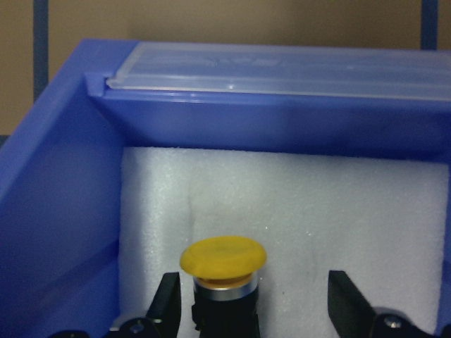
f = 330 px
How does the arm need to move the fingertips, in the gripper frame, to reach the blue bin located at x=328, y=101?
30 mm to the right / 88 mm up / 14 mm back
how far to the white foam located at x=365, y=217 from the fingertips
69 mm
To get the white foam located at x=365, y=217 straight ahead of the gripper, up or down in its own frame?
up
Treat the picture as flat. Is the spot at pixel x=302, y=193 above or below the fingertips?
above
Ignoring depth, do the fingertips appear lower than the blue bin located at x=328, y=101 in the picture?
yes
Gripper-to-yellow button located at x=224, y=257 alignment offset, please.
14 mm to the left / 23 mm up
